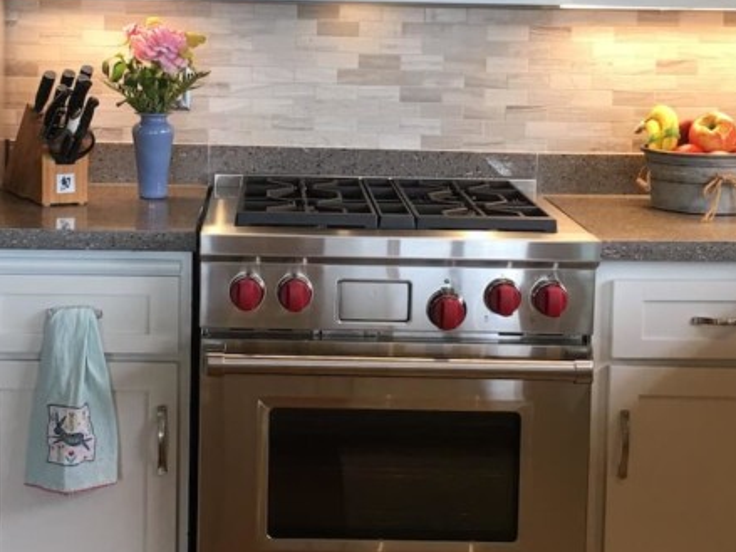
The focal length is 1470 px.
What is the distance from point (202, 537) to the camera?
117 inches

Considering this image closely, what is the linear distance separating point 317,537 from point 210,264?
587 mm

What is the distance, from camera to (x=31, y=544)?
2.97 m

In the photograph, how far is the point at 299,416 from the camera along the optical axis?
9.59 feet

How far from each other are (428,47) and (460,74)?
0.33 feet

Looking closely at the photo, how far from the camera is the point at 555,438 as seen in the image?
296cm

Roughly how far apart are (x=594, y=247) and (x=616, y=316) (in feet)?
0.52

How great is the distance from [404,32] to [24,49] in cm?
91

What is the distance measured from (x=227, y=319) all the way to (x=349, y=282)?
0.25m

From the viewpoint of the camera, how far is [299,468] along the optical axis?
294 cm

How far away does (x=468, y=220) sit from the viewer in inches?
117

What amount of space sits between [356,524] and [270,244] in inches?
23.1

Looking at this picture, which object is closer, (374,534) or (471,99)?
(374,534)

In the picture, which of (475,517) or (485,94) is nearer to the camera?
(475,517)

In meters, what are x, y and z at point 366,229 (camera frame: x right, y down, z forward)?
(0.00, -0.09, 2.91)

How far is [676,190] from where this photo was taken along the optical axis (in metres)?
3.29

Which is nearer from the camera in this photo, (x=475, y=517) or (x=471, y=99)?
(x=475, y=517)

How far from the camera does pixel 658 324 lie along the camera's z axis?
9.82 feet

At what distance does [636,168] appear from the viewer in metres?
3.55

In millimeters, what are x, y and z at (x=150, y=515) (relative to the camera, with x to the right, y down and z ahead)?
(-437, 477, 2974)

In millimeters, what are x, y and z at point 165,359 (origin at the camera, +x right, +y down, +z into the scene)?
(-404, 166, 2935)
